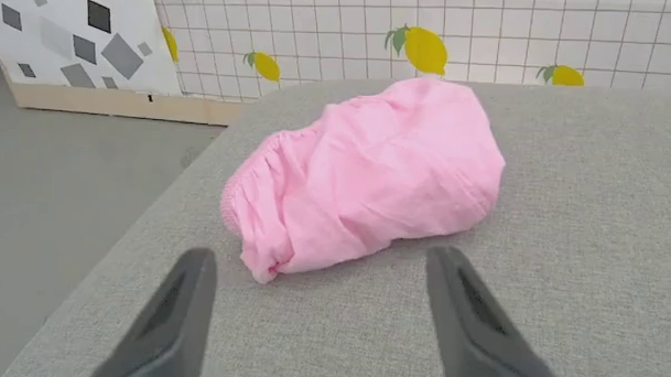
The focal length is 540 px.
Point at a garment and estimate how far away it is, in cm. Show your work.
Position in the image: (368, 173)
Opposite edges: (221, 212), (494, 139)
Apparent size = sqrt((494 - 221)^2 + (212 - 139)^2) = 283 px
Physical size: about 16.2 cm
Depth = focal length * physical size / apparent size = 540 * 16.2 / 283 = 30.9 cm
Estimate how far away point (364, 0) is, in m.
0.99
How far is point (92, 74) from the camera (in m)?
1.34
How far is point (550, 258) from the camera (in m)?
0.31
